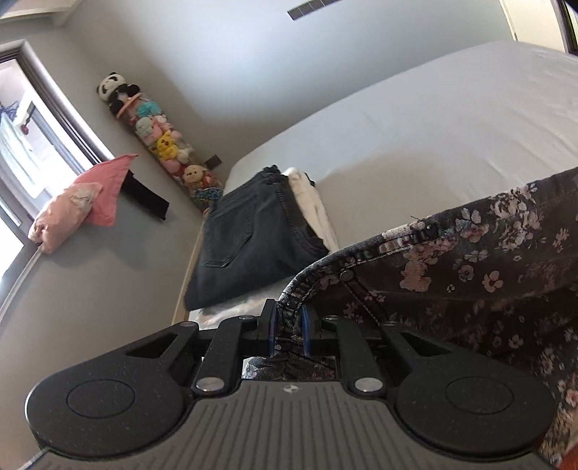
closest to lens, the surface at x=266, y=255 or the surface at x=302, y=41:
the surface at x=266, y=255
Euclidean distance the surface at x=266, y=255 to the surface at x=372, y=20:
204.3 cm
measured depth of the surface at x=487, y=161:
43.0 cm
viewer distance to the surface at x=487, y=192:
38.7 cm
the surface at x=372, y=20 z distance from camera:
140.7 cm
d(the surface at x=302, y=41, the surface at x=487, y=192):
178.6 cm
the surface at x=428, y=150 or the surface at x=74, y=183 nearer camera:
the surface at x=428, y=150
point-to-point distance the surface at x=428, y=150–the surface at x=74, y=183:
156.4 cm
